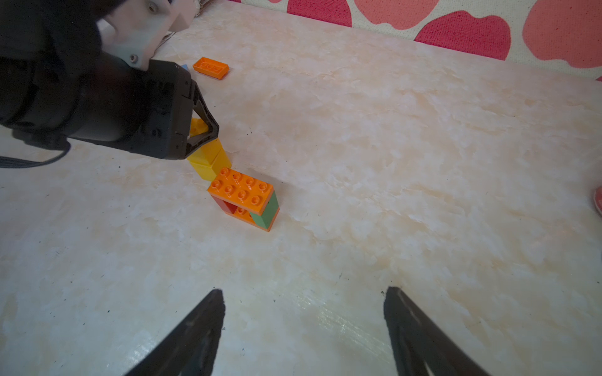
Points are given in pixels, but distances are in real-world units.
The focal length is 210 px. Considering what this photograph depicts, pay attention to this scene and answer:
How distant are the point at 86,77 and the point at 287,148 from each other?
9.33 inches

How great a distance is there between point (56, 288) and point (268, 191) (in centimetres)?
25.9

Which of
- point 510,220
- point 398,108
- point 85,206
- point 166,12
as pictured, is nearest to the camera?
point 166,12

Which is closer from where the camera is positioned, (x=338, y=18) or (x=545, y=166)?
(x=545, y=166)

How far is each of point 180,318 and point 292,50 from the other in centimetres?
47.9

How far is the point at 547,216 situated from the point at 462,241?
11.9 cm

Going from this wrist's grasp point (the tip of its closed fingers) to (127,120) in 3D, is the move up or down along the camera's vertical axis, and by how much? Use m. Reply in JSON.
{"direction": "up", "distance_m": 0.087}

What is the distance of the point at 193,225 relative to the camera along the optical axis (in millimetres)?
267

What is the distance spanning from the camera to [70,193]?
29.4 cm

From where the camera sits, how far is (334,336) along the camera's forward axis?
0.206 m

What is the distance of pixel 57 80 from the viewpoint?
0.290 ft

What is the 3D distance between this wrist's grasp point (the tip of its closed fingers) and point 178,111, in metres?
0.143

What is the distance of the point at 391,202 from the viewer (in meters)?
0.276

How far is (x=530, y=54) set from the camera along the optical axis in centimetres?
43.0

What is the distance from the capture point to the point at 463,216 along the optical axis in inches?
10.40

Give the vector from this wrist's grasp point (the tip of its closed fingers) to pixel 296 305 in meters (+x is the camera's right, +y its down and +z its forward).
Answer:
(-0.007, 0.070, 0.125)

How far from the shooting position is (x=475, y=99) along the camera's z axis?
1.214ft

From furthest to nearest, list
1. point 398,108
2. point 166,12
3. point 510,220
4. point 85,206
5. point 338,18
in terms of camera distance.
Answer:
point 338,18 → point 398,108 → point 85,206 → point 510,220 → point 166,12

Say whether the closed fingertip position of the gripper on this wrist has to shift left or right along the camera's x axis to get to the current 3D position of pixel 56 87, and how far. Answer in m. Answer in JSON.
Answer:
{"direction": "left", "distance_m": 0.105}

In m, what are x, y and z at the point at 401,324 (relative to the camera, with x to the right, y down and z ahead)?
(0.042, 0.056, 0.089)

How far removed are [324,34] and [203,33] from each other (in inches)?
11.51

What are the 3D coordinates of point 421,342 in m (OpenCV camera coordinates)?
(0.042, 0.053, 0.074)

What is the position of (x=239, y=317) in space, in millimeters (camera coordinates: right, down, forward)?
(-65, 130, 216)

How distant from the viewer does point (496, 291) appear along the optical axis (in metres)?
0.222

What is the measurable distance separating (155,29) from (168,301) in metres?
0.236

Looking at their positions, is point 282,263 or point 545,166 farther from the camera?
point 545,166
